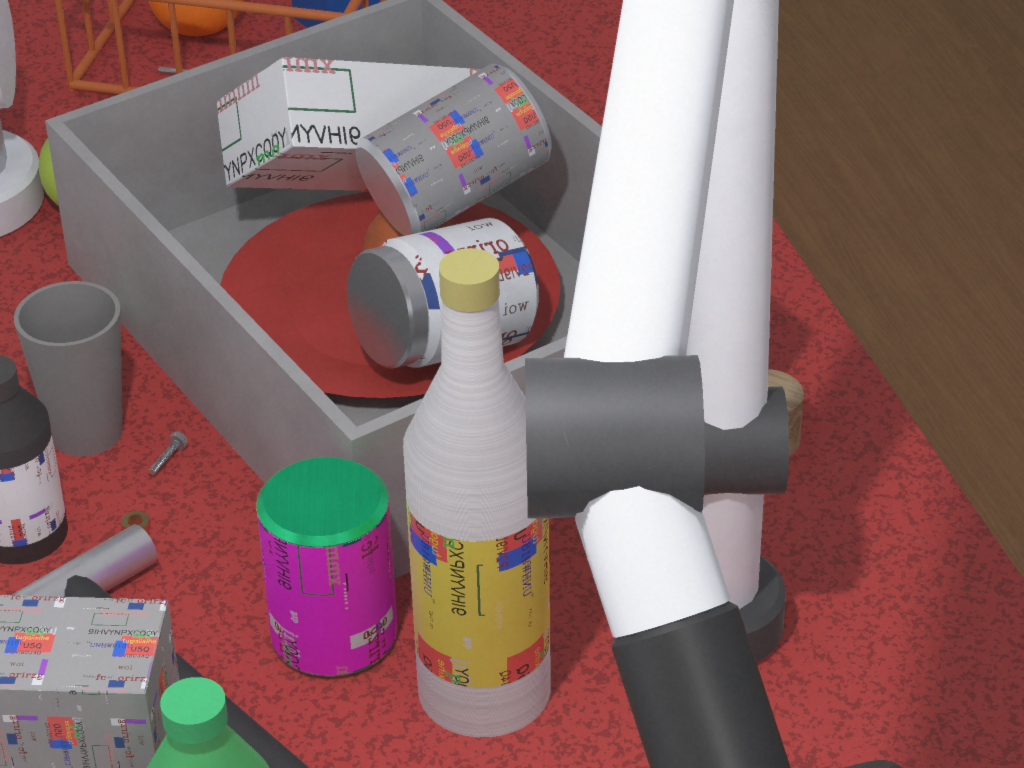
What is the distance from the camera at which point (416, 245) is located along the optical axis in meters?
1.60

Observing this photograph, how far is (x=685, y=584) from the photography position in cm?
91.0

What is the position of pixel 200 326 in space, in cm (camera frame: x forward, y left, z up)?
(158.4, 19.5, 3.6)

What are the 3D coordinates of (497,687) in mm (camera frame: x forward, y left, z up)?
(1397, 8, -167)

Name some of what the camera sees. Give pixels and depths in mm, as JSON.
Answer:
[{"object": "bolt", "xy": [174, 445], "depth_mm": 1609}, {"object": "jar", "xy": [411, 291], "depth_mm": 1577}]

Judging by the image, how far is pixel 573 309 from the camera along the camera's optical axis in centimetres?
95.8

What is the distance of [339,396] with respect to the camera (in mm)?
1651

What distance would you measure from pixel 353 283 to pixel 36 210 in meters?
0.31

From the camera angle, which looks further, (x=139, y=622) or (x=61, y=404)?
(x=61, y=404)

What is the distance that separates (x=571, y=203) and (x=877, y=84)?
157.1cm

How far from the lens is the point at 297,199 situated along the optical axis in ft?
5.98

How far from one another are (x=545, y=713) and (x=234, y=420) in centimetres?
30.0

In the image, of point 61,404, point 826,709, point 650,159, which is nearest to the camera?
point 650,159

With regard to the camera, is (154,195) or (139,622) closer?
(139,622)

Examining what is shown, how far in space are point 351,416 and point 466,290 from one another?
398 mm

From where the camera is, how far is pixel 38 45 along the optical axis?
199.7cm

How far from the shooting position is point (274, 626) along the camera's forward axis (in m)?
1.45

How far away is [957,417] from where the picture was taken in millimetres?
2719
